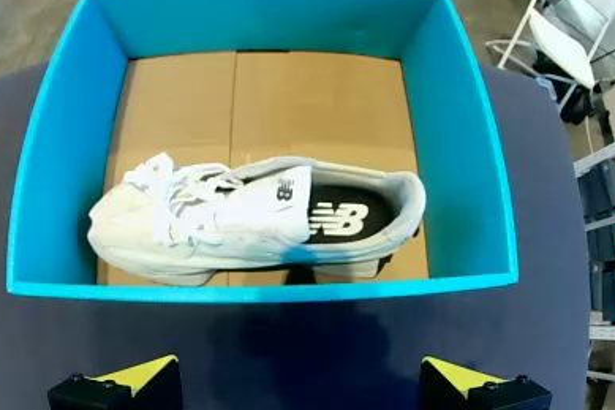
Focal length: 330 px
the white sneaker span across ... 0.079 m
